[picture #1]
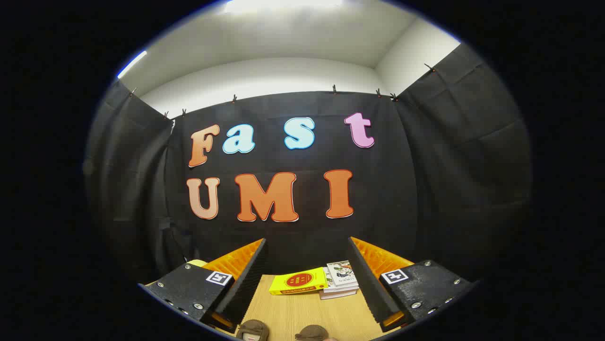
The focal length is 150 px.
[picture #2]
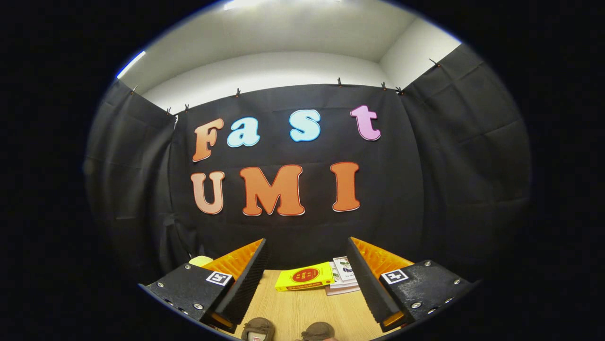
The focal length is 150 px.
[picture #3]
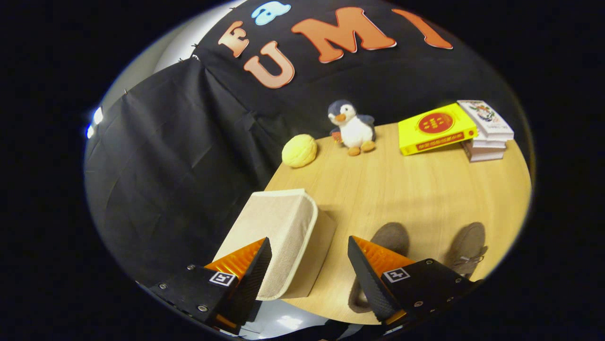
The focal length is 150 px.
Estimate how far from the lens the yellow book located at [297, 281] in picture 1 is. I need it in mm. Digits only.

535

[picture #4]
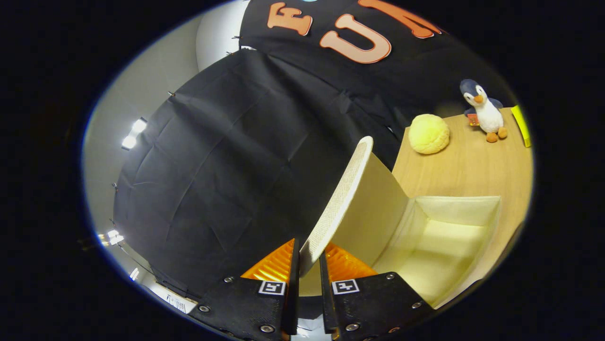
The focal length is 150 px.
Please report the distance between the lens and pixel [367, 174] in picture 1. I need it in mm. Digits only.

925

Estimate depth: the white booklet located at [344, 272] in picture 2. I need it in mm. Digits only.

522

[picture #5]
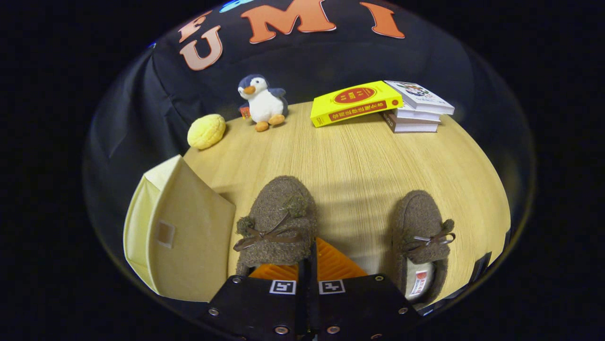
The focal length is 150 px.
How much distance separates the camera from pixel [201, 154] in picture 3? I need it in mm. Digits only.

809

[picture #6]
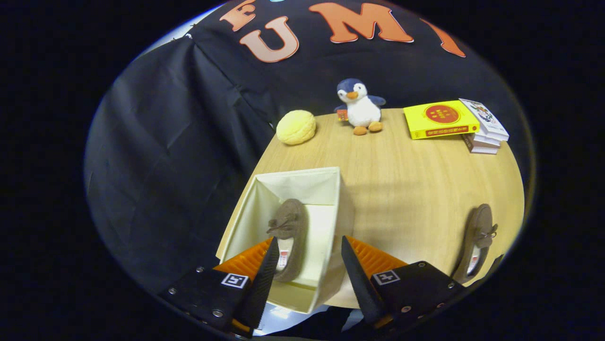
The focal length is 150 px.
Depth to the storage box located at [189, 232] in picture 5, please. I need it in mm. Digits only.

160

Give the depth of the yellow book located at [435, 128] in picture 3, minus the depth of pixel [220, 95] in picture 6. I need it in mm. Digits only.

-392

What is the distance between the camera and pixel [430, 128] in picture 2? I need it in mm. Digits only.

855

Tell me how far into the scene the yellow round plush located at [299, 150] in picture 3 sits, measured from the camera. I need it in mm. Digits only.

666

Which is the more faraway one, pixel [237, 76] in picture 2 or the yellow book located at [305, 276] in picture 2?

pixel [237, 76] in picture 2

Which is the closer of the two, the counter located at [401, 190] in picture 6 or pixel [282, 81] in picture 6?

counter located at [401, 190] in picture 6

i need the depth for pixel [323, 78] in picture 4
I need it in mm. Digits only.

823

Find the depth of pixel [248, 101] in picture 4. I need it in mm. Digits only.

738

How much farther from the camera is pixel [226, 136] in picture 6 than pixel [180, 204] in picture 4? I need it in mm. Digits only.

260

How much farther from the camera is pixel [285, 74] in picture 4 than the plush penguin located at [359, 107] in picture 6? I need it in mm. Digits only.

334

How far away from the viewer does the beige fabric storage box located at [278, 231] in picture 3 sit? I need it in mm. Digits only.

263

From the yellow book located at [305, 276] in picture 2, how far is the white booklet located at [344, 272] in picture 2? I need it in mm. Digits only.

170

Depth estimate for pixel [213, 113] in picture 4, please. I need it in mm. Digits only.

671

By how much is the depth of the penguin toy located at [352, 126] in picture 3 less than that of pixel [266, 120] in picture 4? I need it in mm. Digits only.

233

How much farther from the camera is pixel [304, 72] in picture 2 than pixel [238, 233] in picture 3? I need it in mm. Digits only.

831

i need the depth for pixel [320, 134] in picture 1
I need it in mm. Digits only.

970

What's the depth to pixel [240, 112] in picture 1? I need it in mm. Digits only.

1016

